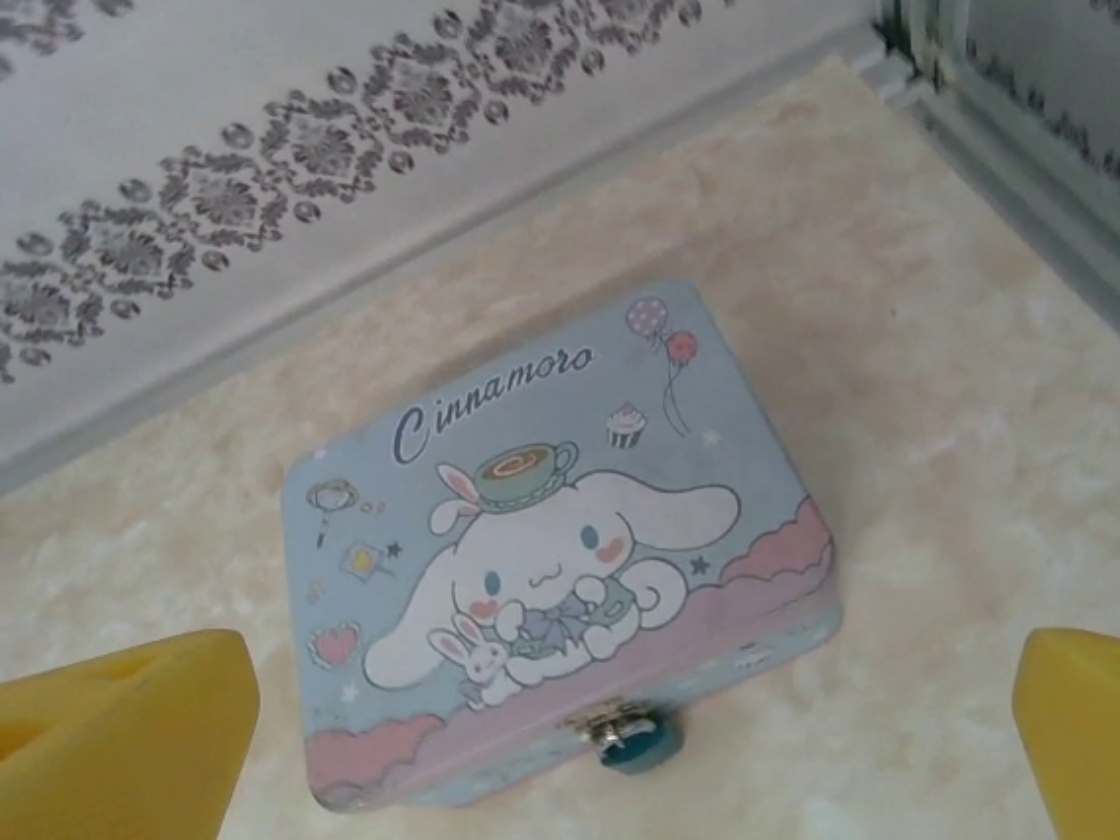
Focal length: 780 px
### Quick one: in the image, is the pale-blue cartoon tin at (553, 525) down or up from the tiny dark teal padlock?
up

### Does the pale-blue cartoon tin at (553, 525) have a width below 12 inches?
yes

